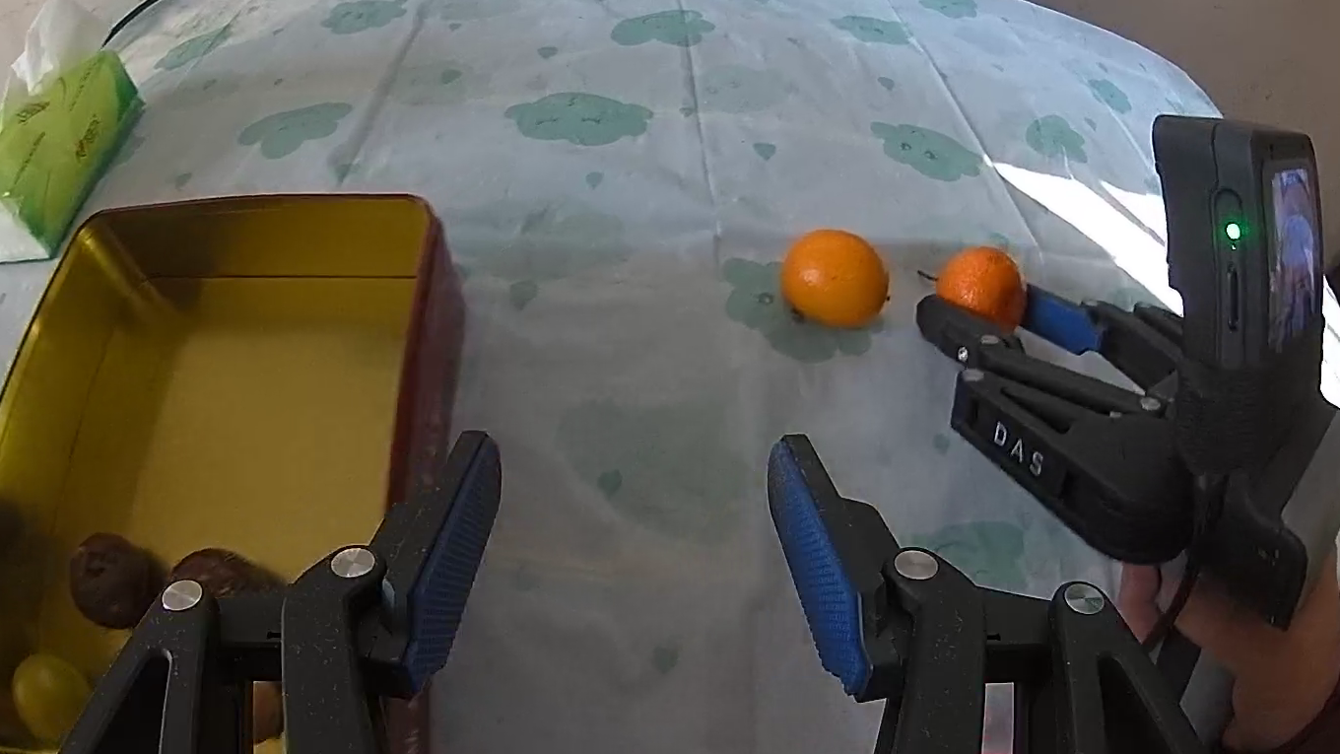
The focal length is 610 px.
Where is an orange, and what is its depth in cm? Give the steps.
Pixel: (834, 275)
Edge pixels: (835, 230), (835, 326)
Size in pixels = 326 - 230 = 96 px
Physical size ~ 3.5 cm
Distance = focal length * physical size / size in pixels = 610 * 3.5 / 96 = 22.2 cm
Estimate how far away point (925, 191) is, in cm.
27.6
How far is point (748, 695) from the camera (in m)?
0.15
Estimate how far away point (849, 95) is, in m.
0.32
